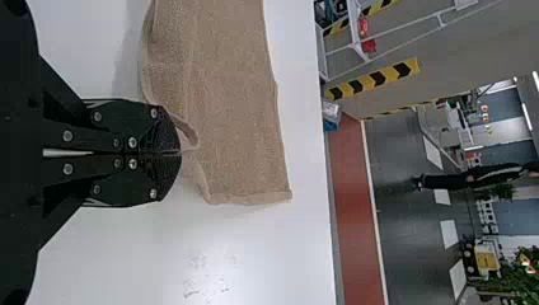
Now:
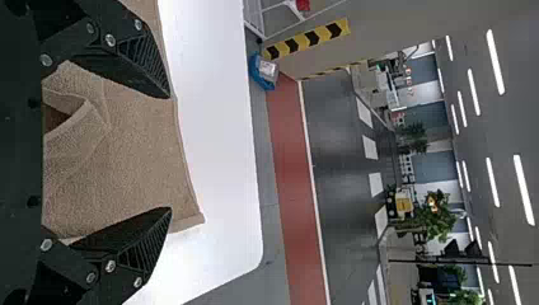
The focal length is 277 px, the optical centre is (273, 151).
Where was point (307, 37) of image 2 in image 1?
[372, 78]
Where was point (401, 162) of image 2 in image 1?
[479, 208]
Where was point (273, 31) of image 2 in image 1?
[337, 72]
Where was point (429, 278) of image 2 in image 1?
out of view
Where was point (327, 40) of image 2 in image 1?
[394, 79]
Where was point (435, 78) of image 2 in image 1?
[519, 114]
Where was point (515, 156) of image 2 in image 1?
out of view
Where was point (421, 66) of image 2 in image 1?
[500, 102]
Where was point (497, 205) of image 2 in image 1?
out of view
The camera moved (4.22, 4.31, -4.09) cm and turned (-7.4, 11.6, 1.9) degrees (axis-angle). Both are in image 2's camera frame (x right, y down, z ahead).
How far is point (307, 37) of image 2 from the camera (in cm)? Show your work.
Same point in image 1: (372, 78)
Lens distortion: small
With the camera's turn undone = (372, 78) rotated by (7.4, -11.6, -1.9) degrees = (312, 40)
Disparity in x = 312 - 307 = 5 px, too small to triangulate
Depth by eye ~ 232.6 cm
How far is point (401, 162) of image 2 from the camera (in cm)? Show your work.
Same point in image 1: (479, 208)
Lens distortion: small
With the camera's turn undone = (479, 208) rotated by (7.4, -11.6, -1.9) degrees = (401, 162)
Disparity in x = 401 - 401 = 0 px, too small to triangulate
Depth by eye ~ 1372.8 cm
